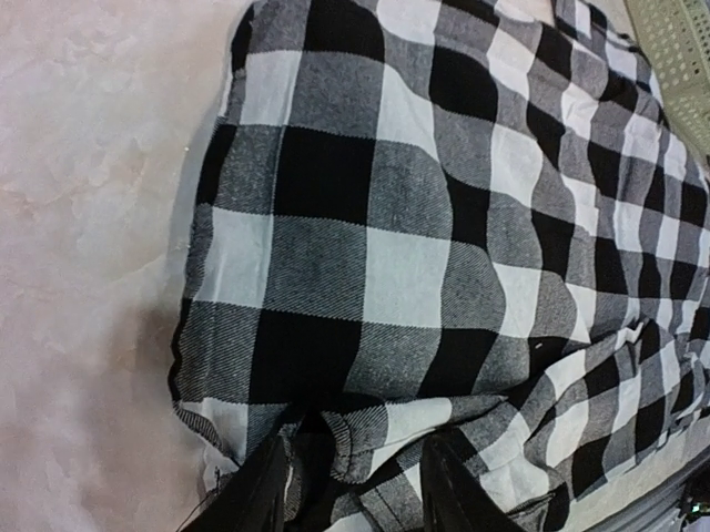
The cloth near (452, 235) — left of the gripper or not? no
To get the cloth near (452, 235) straight ahead of the gripper, up or down in its camera view? Looks like up.
What's the approach-axis offset to the cloth near (452, 235) from the fingertips? Use centimetres. A rough figure will do. 9 cm forward.
